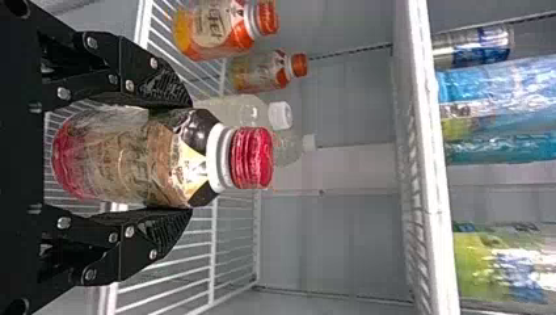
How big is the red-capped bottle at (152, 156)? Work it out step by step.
Physical span ≈ 13.8 cm
Edge pixels: (53, 154), (272, 160)
Span in the image = √((272 − 53)² + (160 − 154)²) = 219 px
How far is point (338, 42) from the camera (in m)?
0.551
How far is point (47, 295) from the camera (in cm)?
9.4
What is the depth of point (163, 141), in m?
0.162
